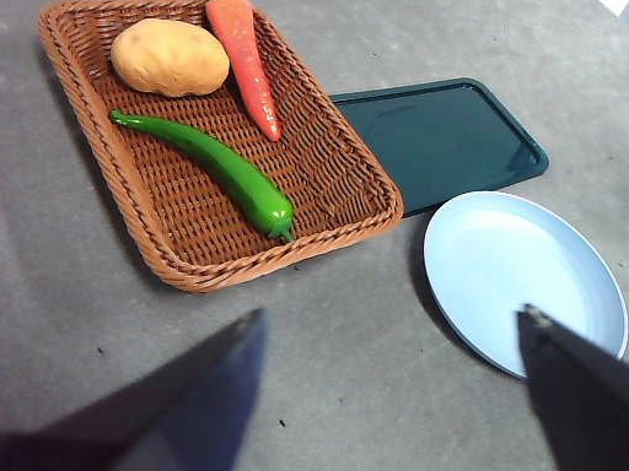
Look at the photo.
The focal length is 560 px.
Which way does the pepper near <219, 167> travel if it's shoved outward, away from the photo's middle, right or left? left
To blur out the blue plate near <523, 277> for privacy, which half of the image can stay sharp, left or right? left
